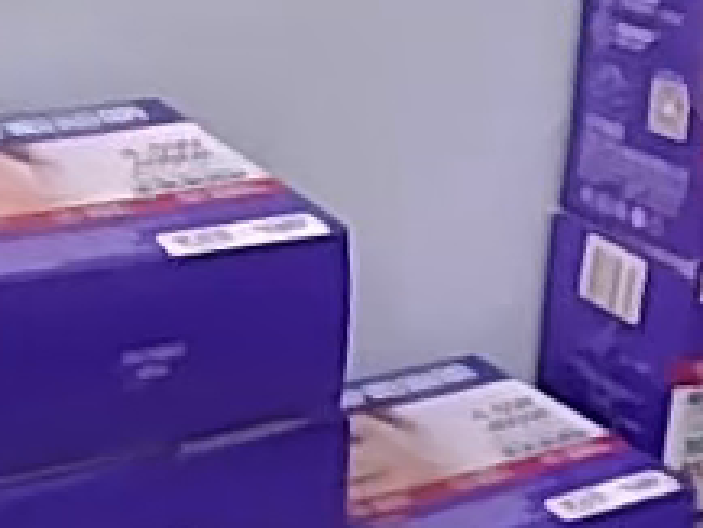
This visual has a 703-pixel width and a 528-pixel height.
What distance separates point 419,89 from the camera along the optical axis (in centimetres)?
106.2

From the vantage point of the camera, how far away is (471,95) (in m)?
1.069

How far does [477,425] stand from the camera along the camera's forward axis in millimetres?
550

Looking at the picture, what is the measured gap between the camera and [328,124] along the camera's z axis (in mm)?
1026

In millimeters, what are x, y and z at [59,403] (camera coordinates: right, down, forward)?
(-62, 30, 400)

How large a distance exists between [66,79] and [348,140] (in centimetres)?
19.8

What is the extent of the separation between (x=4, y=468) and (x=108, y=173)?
0.083 meters

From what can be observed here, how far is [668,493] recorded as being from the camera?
1.714 feet

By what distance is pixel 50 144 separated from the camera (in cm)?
46.1

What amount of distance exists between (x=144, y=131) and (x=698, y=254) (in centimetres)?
16.6

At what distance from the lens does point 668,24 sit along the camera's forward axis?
53.7 centimetres

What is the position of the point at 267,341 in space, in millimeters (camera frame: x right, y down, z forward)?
(-19, 17, 420)

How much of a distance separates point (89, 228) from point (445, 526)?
0.135m

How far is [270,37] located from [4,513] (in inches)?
24.22

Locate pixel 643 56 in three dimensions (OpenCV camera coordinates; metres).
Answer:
(0.082, -0.059, 0.547)

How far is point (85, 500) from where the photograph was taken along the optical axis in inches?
16.26

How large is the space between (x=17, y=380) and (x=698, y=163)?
0.224 meters

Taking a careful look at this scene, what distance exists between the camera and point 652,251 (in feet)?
1.824
